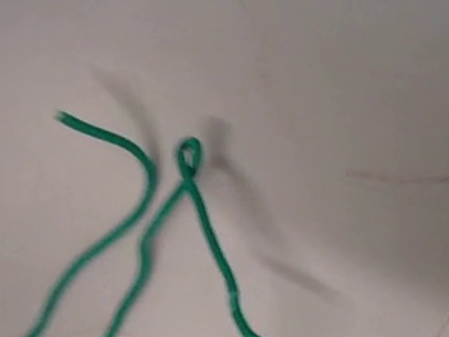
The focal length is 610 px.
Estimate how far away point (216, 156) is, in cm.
17.5
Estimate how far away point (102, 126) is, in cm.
18.6
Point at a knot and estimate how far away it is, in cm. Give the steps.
Pixel: (191, 148)
Opposite edges: (189, 137), (189, 180)
Size in pixels = 180 - 137 = 43 px
True size ≈ 1.3 cm
Depth = focal length × true size / size in pixels = 610 × 1.3 / 43 = 18.4 cm
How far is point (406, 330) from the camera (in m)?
0.161
